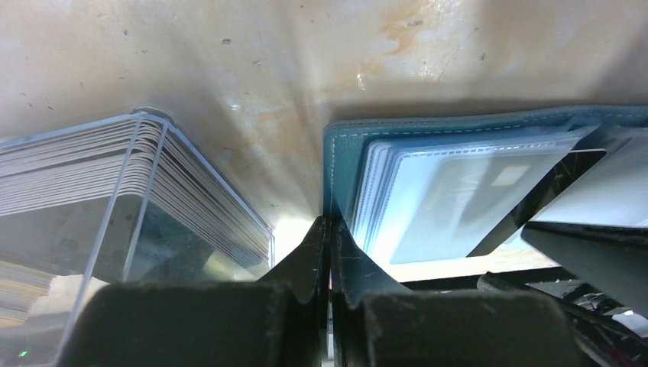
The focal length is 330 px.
Operator: i need the depth for pixel (118, 228)
Robot: approx. 0.076 m
Operator: Pixel (179, 85) to pixel (118, 228), how far?
Robot: approx. 0.038 m
Operator: I want to know how far pixel (537, 24) is from pixel (189, 66).
Robot: approx. 0.083 m
Operator: How far back from the lens is pixel (537, 24)?
Robot: approx. 0.076 m
Operator: So which is further, pixel (613, 175) or pixel (179, 85)?
Robot: pixel (613, 175)
Operator: Depth estimate for pixel (426, 124), please.
Robot: approx. 0.095 m
